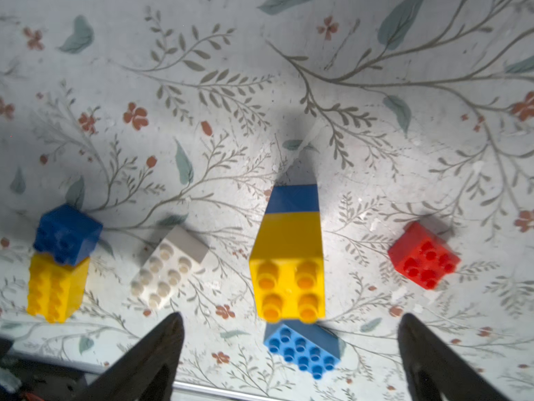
Suppose a depth-based mist overlay is applied to the picture. Which of the blue brick at (69, 232) or the yellow brick at (286, 255) would be hidden less by the mist?
=> the yellow brick
Suppose the blue brick at (69, 232) and the yellow brick at (286, 255) trade spots. Would the blue brick at (69, 232) then be the one farther right in the image?
=> yes
Starting from the middle of the photo, should the arm slide right or left to touch the blue brick at (69, 232)?
=> left
